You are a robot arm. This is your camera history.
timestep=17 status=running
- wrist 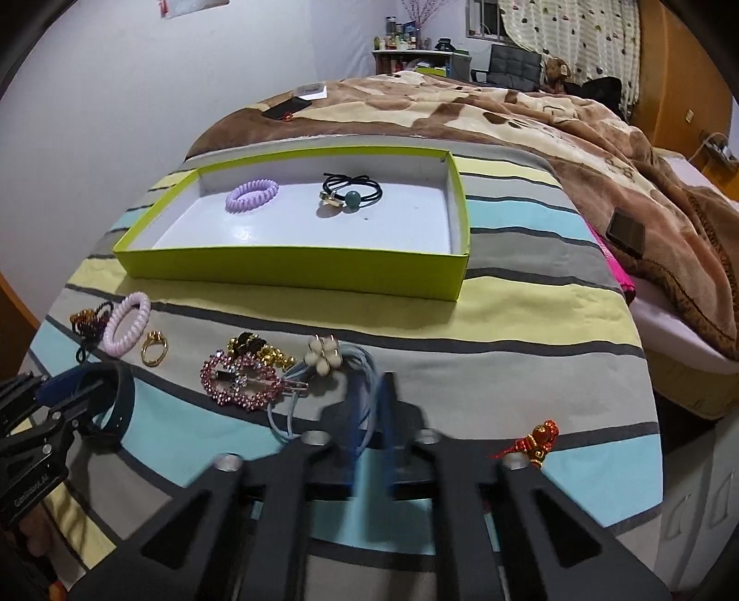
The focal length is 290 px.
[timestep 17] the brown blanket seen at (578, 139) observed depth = 571 mm
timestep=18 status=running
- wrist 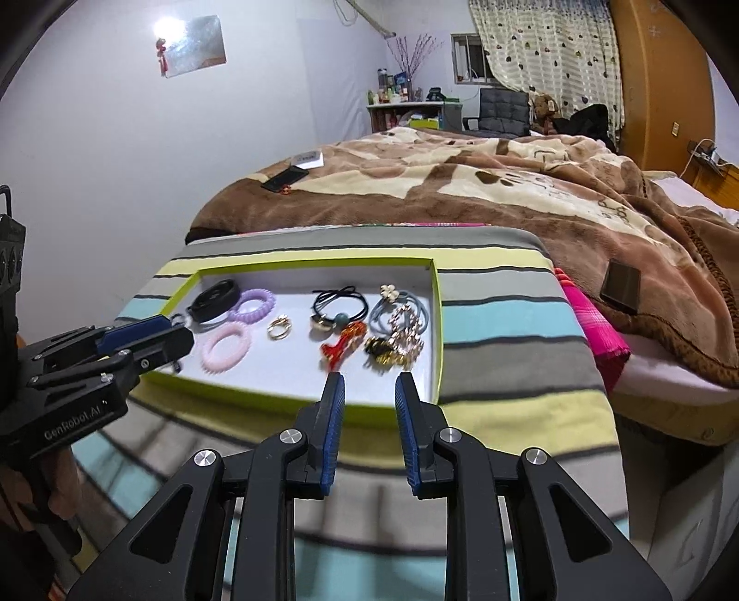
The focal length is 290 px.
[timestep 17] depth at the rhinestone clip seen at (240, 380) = 129 mm
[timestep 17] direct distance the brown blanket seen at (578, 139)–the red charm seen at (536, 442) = 946 mm
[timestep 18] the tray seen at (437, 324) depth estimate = 200 mm
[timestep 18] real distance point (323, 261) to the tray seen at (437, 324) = 133 mm
